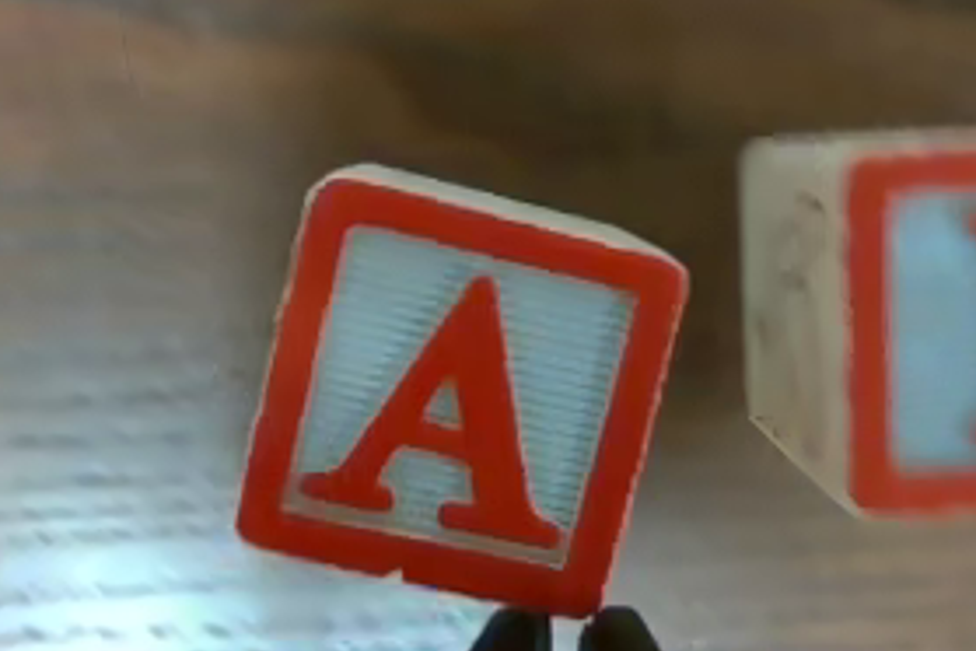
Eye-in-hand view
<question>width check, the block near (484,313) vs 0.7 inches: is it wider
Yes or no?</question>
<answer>Yes</answer>
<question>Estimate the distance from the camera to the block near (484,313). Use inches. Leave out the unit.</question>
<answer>3</answer>
